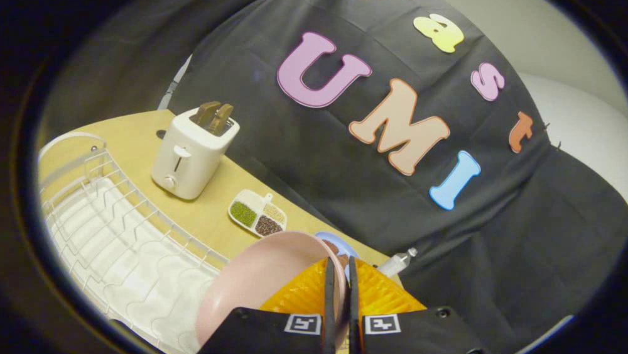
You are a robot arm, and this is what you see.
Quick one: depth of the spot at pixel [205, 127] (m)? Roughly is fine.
0.41 m

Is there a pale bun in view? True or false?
False

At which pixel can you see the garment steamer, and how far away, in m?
I can't answer that: there isn't a garment steamer in the photo.

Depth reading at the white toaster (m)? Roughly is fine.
0.36 m

